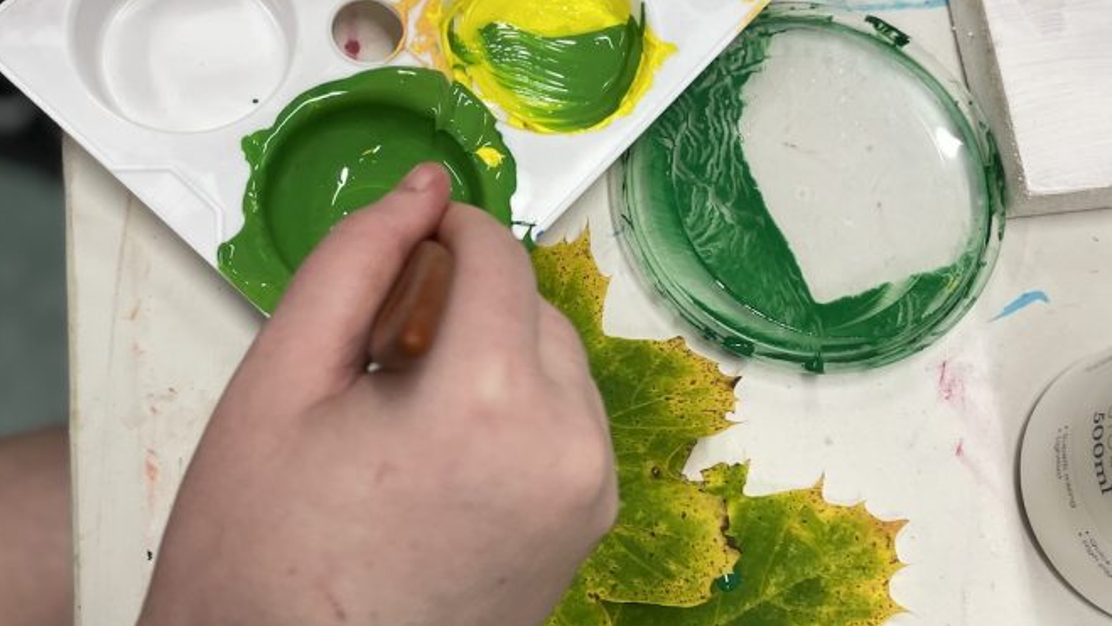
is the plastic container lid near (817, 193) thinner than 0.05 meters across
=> No
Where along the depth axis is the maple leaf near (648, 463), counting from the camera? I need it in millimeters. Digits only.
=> 408
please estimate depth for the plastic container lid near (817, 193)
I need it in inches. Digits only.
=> 17.8
